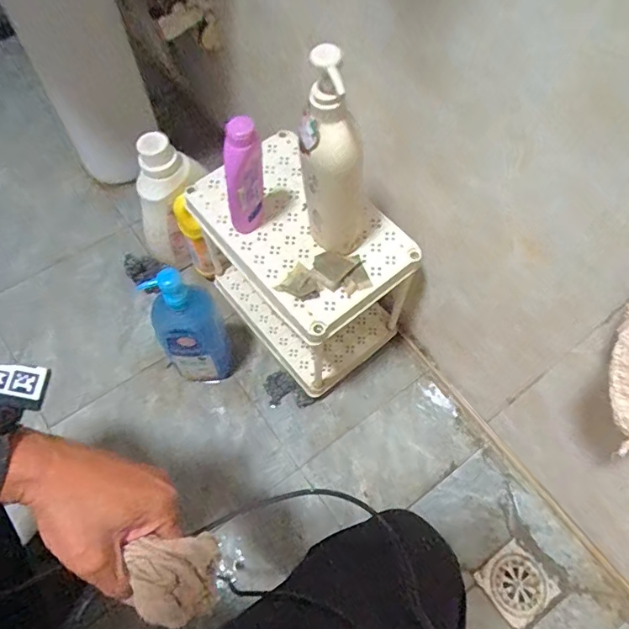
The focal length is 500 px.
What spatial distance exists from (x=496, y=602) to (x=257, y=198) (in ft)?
2.270

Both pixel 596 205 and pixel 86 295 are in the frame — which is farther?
pixel 86 295

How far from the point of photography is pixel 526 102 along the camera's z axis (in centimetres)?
43.1

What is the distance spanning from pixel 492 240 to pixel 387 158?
18.8 cm

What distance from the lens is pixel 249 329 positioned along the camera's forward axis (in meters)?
0.921

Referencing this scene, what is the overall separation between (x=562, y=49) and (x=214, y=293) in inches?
27.77

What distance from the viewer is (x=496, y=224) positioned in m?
0.558

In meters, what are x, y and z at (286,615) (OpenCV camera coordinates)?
(-0.025, 0.264, 0.439)

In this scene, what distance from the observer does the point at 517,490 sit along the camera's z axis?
0.828 meters

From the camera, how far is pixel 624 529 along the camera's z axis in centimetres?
65.8

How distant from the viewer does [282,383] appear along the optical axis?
88.7 centimetres

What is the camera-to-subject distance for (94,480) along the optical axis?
0.349m

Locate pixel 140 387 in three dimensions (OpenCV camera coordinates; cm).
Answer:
(-31.0, 13.0, 89.3)

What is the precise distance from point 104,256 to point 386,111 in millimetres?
670

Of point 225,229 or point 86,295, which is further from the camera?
point 86,295

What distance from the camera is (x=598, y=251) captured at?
1.561 ft

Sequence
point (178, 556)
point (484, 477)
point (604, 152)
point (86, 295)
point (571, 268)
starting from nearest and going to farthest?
point (178, 556)
point (604, 152)
point (571, 268)
point (484, 477)
point (86, 295)

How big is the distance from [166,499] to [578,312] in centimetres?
45.3

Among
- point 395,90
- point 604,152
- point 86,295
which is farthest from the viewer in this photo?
point 86,295

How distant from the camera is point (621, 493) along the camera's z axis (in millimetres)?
639

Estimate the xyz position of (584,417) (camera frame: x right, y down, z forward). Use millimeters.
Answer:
(340, 129, 629)

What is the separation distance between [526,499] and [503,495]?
3.9 cm

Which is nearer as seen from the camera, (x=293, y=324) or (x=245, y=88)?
(x=293, y=324)
